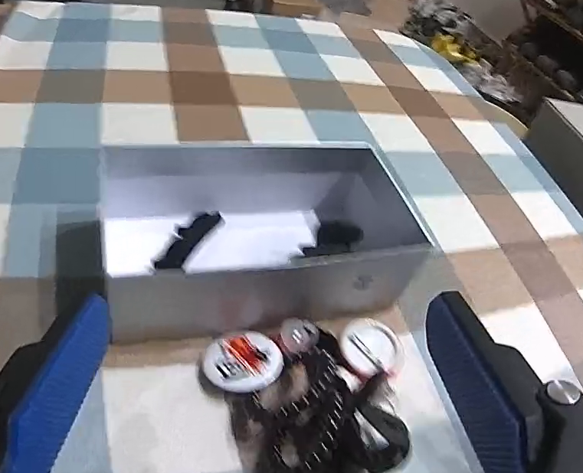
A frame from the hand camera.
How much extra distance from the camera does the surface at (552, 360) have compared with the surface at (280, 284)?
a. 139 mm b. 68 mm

b. 68 mm

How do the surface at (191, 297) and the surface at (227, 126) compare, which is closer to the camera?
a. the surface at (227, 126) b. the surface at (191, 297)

b. the surface at (191, 297)

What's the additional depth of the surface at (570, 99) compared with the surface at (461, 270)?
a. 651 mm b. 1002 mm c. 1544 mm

b. 1002 mm

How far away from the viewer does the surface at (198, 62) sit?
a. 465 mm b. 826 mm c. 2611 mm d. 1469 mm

a. 465 mm

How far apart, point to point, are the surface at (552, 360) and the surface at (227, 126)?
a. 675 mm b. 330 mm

b. 330 mm

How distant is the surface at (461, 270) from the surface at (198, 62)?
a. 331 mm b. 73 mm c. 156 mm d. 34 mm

a. 331 mm

